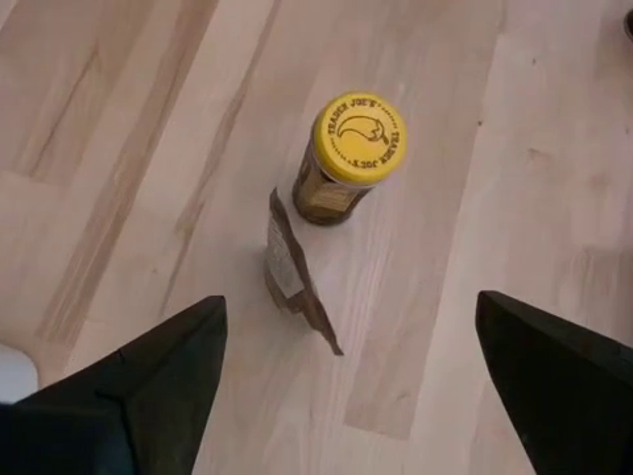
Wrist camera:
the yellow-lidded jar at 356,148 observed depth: 218 millimetres.
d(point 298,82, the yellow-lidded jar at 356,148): 149 millimetres.
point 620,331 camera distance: 338 millimetres.
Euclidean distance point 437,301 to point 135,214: 228 millimetres.
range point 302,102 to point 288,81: 21 millimetres.
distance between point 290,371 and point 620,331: 261 millimetres.
